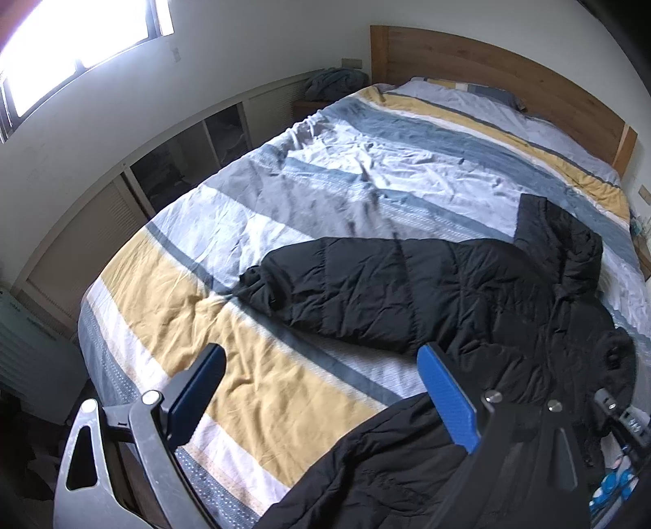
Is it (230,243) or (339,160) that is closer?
(230,243)

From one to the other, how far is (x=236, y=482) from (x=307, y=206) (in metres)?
0.560

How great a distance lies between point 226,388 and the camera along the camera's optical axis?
345 millimetres

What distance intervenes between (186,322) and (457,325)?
459mm

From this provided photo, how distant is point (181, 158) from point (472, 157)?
156.2cm

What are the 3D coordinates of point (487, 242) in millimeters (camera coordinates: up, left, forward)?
(63, -319, 408)

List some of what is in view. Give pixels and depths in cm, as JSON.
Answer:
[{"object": "puffy black jacket", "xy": [467, 285], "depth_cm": 36.3}]

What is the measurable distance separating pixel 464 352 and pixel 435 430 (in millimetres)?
114

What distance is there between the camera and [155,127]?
2.808 ft

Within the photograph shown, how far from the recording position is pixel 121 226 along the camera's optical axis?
99.8 cm

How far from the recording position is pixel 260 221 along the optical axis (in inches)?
21.38

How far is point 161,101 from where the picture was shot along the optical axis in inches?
31.34

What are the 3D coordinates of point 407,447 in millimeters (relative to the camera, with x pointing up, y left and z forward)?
(-210, -103, 240)

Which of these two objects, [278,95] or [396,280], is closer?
[396,280]

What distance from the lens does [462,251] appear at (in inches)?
16.06

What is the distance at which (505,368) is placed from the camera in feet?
0.874

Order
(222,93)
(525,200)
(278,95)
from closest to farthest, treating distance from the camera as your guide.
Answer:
(525,200) < (222,93) < (278,95)

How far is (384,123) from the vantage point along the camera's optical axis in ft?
2.905
